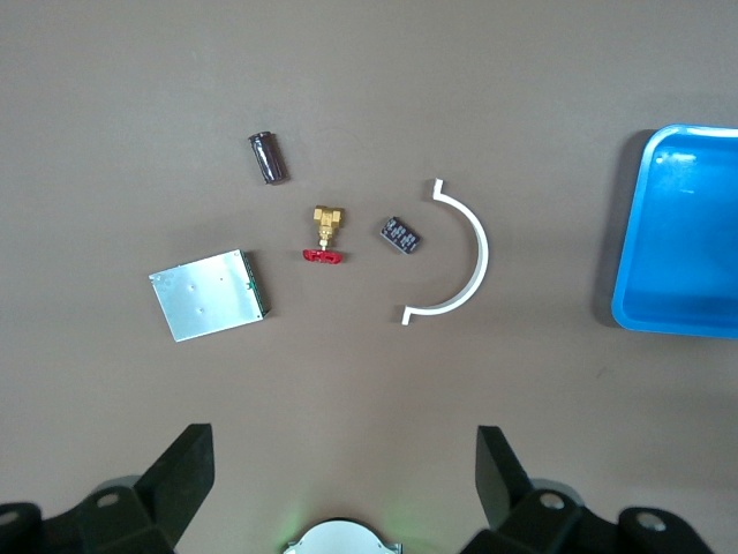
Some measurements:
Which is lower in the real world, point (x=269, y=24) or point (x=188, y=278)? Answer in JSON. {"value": "point (x=269, y=24)"}
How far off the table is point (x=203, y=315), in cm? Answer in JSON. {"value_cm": 3.7}
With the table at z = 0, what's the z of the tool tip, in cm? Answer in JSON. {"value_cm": 45.8}
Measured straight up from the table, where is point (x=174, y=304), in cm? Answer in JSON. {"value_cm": 3.7}
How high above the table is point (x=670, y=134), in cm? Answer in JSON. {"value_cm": 3.1}
